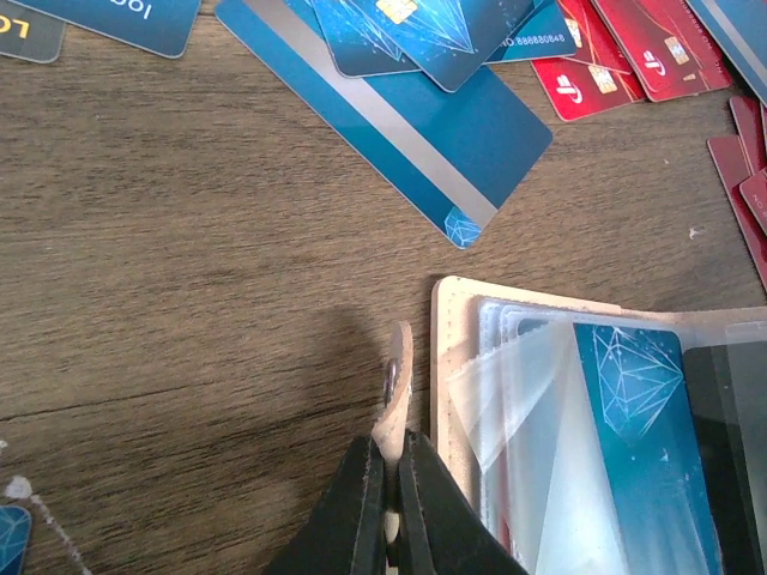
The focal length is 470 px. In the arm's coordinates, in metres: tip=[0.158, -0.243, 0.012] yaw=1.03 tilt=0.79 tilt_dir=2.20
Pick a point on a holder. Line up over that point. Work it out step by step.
Holder: at (446, 361)
Going straight down, the gripper lands at: (381, 460)
Error right in the picture ≈ 0.014 m
Error up in the picture ≈ 0.021 m
Picture right, in the arm's axes = (cos(yaw), sin(yaw)) = (cos(1.03), sin(1.03)) = (0.515, 0.857)
Picture up, in the arm's axes = (-sin(yaw), cos(yaw)) = (-0.857, 0.515)
Move = error right × picture right + error up × picture up = 0.014 × (0.515, 0.857) + 0.021 × (-0.857, 0.515) = (-0.011, 0.023) m
New position = tip + move = (0.158, -0.243) + (-0.011, 0.023) = (0.147, -0.220) m
Length of the move = √((-0.011)² + 0.023²) = 0.025 m
Lined up already (within 0.02 m)? 0.025 ≥ 0.02, so no
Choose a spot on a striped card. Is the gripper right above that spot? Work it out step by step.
Striped card: at (408, 132)
Going straight down, the gripper lands at: (381, 460)
Error right in the picture ≈ 0.007 m
Error up in the picture ≈ 0.081 m
Picture right, in the arm's axes = (cos(yaw), sin(yaw)) = (cos(1.03), sin(1.03)) = (0.515, 0.857)
Picture up, in the arm's axes = (-sin(yaw), cos(yaw)) = (-0.857, 0.515)
Move = error right × picture right + error up × picture up = 0.007 × (0.515, 0.857) + 0.081 × (-0.857, 0.515) = (-0.066, 0.048) m
New position = tip + move = (0.158, -0.243) + (-0.066, 0.048) = (0.092, -0.195) m
Length of the move = √((-0.066)² + 0.048²) = 0.082 m
Lined up (within 0.02 m)? 0.082 ≥ 0.02, so no
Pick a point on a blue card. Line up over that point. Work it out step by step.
Blue card: at (641, 407)
Going straight down, the gripper lands at: (381, 460)
Error right in the picture ≈ 0.062 m
Error up in the picture ≈ 0.011 m
Picture right, in the arm's axes = (cos(yaw), sin(yaw)) = (cos(1.03), sin(1.03)) = (0.515, 0.857)
Picture up, in the arm's axes = (-sin(yaw), cos(yaw)) = (-0.857, 0.515)
Move = error right × picture right + error up × picture up = 0.062 × (0.515, 0.857) + 0.011 × (-0.857, 0.515) = (0.023, 0.059) m
New position = tip + move = (0.158, -0.243) + (0.023, 0.059) = (0.181, -0.184) m
Length of the move = √(0.023² + 0.059²) = 0.063 m
Lined up already (within 0.02 m)? 0.063 ≥ 0.02, so no
